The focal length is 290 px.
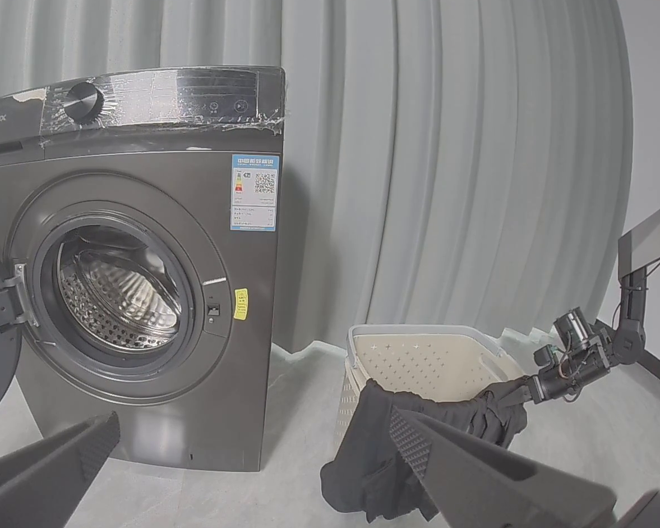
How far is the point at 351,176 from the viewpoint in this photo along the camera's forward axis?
103.5 cm

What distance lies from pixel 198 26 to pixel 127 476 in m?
1.29

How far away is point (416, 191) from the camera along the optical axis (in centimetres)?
106.8

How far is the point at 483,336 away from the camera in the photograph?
73.9 centimetres

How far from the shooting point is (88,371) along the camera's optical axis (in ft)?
1.39

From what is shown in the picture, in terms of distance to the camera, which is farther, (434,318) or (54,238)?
(434,318)

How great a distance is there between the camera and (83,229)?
0.39 meters

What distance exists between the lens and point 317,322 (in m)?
1.20

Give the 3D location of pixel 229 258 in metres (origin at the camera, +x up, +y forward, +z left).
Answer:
(0.009, 0.423, 0.151)

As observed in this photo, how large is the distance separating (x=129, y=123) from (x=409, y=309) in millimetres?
1198

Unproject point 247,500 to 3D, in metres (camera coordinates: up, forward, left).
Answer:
(-0.549, 0.537, 0.157)

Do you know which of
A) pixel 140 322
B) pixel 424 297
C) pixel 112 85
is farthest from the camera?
pixel 424 297

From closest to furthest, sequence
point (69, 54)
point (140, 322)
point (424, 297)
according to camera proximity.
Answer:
point (140, 322) → point (69, 54) → point (424, 297)

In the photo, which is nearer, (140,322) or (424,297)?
(140,322)

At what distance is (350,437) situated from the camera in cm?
51.1

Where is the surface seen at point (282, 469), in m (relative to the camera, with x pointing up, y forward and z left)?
(-0.524, 0.642, 0.093)

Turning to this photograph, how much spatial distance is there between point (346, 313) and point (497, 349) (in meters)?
0.60

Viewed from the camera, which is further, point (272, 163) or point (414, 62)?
point (414, 62)

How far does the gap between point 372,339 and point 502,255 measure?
948 mm

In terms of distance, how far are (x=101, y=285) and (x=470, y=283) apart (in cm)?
136.2

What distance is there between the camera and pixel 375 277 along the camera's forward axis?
1.19m

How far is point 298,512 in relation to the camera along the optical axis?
53.8 centimetres

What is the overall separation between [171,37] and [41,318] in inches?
36.37
